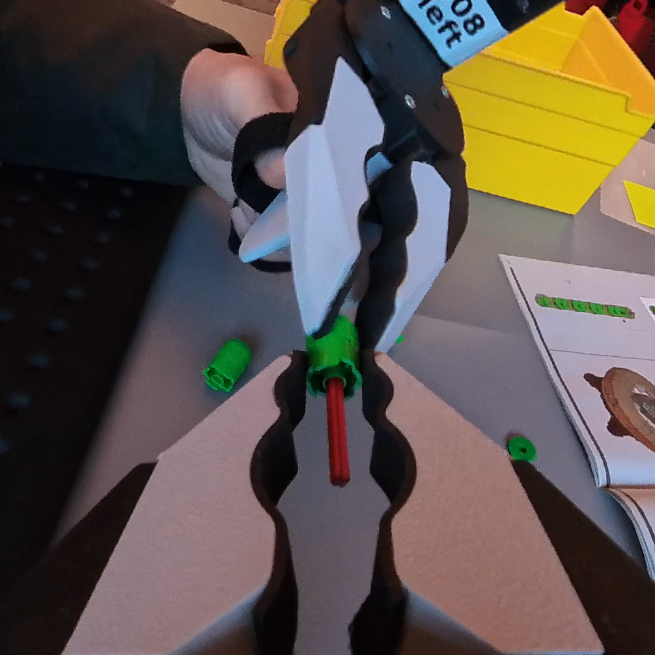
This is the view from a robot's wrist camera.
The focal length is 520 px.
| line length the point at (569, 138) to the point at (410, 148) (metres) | 0.260 |
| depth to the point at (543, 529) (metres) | 0.076 |
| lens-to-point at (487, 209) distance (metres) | 0.448 |
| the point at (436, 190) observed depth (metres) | 0.215 |
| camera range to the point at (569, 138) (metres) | 0.421 |
